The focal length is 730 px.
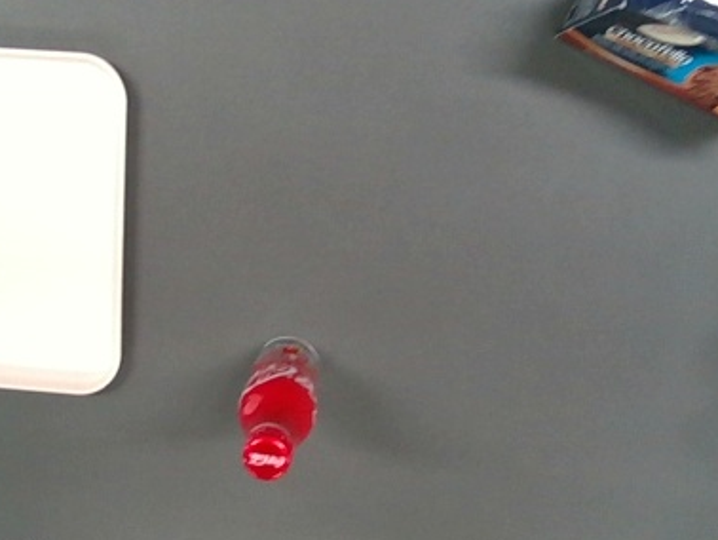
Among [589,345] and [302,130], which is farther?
[589,345]

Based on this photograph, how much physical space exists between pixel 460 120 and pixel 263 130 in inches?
5.93

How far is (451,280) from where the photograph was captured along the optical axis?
0.591m

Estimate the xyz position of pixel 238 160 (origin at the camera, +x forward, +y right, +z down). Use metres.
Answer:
(0.568, -0.095, -0.085)

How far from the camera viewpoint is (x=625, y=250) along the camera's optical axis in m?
0.595

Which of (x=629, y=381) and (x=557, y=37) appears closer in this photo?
(x=557, y=37)

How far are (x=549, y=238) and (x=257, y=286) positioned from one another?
23.3 centimetres

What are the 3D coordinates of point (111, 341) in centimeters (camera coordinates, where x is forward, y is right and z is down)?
(58.0, -20.3, 5.8)

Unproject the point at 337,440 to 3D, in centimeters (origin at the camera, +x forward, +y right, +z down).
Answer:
(60.6, -1.9, 14.2)

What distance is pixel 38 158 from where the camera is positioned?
21.92 inches

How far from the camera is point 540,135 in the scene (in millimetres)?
578

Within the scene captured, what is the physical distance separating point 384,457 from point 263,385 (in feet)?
0.566

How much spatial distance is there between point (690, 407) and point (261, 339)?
0.354 m

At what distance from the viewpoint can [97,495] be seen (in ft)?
1.976

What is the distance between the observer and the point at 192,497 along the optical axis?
607 millimetres

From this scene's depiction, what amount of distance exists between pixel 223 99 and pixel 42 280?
205 millimetres

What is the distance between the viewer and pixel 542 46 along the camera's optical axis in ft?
1.864

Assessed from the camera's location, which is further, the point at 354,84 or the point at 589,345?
the point at 589,345

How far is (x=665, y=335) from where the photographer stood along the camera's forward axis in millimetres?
607

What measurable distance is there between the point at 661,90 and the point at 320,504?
0.423 m

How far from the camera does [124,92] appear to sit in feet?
1.810
